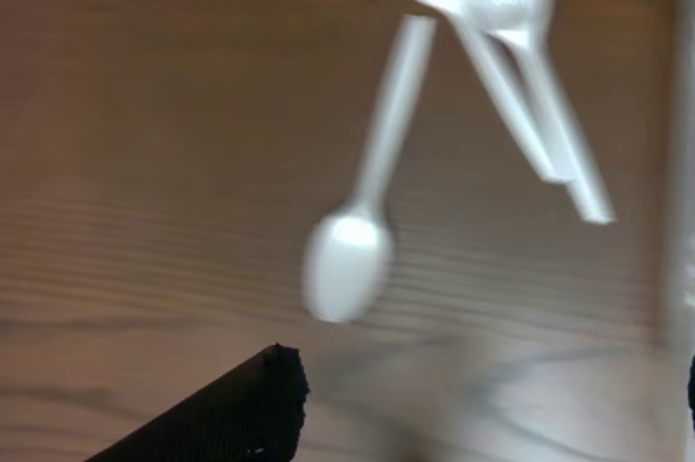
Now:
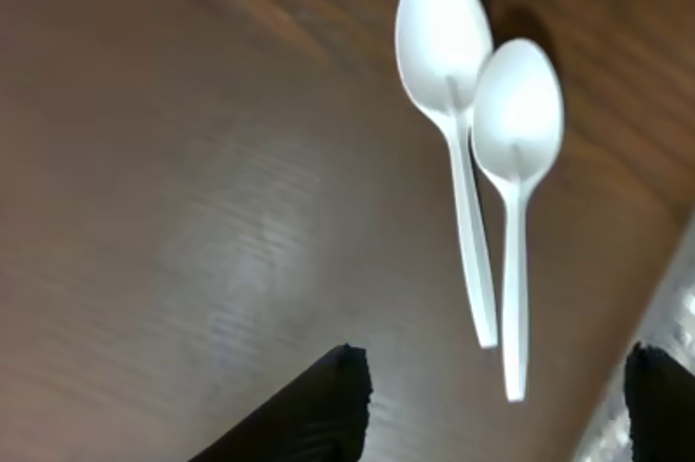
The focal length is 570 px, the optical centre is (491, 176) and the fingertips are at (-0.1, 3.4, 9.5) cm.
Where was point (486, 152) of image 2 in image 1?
[490, 15]
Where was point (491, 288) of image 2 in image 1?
[541, 130]
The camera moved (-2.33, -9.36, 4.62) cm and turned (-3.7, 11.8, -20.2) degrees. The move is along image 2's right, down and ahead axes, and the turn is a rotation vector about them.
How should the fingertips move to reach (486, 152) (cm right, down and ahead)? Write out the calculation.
Same point in image 1: (490, 15)
Lens distortion: small
With the camera's turn undone = (490, 15) rotated by (3.7, -11.8, 20.2) degrees = (437, -38)
Shift in y = -38 − 152 = -190 px
Pixels from centre = -38 − 176 = -214 px
Depth = (focal length × move down − pixels from centre × move ahead) ÷ shift = (570 × (-9.36) − (-214) × 4.62) ÷ (-190) = (-5335.2 − (-988.68)) ÷ (-190) = -4346.52 ÷ (-190) = 22.9 cm
Right of the camera = (x − centre x) × depth ÷ focal length = (486 − 491) × 22.9 ÷ 570 = -0.2 cm
Down from the camera = (y − centre y) × depth ÷ focal length = (152 − 176) × 22.9 ÷ 570 = -1.0 cm
From the fingertips = (right, down, depth) − fingertips = (-0.2, -1.0, 22.9) − (-0.1, 3.4, 9.5) = (-0.1, -4.4, 13.4) cm
Would the fingertips close on that exact spot? no
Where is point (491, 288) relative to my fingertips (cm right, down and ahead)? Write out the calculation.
Same point in image 1: (541, 130)
Lens distortion: small
With the camera's turn undone = (541, 130) rotated by (3.7, -11.8, 20.2) degrees = (445, 93)
Shift in y = 93 − 288 = -195 px
Pixels from centre = 93 − 176 = -83 px
Depth = (focal length × move down − pixels from centre × move ahead) ÷ shift = (570 × (-9.36) − (-83) × 4.62) ÷ (-195) = (-5335.2 − (-383.46)) ÷ (-195) = -4951.74 ÷ (-195) = 25.4 cm
Right of the camera = (x − centre x) × depth ÷ focal length = (491 − 491) × 25.4 ÷ 570 = 0.0 cm
Down from the camera = (y − centre y) × depth ÷ focal length = (288 − 176) × 25.4 ÷ 570 = 5.0 cm
From the fingertips = (right, down, depth) − fingertips = (0.0, 5.0, 25.4) − (-0.1, 3.4, 9.5) = (0.1, 1.6, 15.9) cm
Would the fingertips close on that exact spot? no
